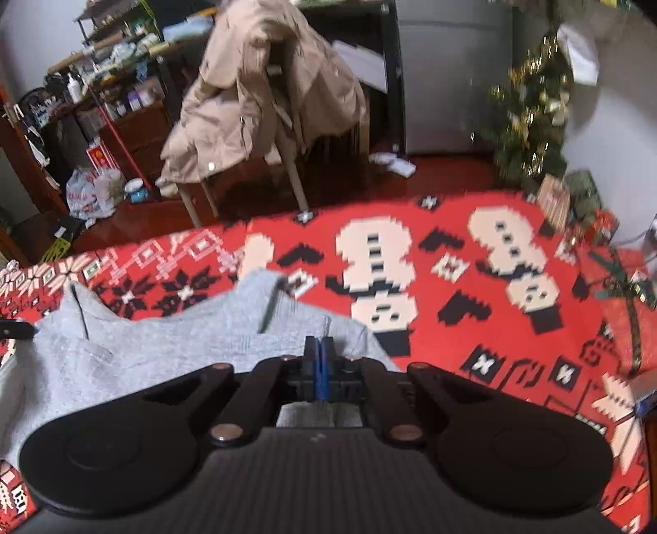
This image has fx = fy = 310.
Distance of the point at (425,240) from the lens?
1) 26 centimetres
2) 18 centimetres
Answer:
1
Range to the point at (465,130)?
1) 61 centimetres
2) 115 centimetres
3) 216 centimetres
Answer:
2
Farther one, the point at (249,84) or the point at (540,163)?
1) the point at (540,163)
2) the point at (249,84)
Answer:
1
The point at (350,138) farther than the point at (523,61) by?
1) 55 centimetres
2) 34 centimetres
Answer:
1
What distance is the point at (227,220) from the camera at?
1) 122 centimetres
2) 73 centimetres
3) 44 centimetres
4) 203 centimetres
Answer:
1
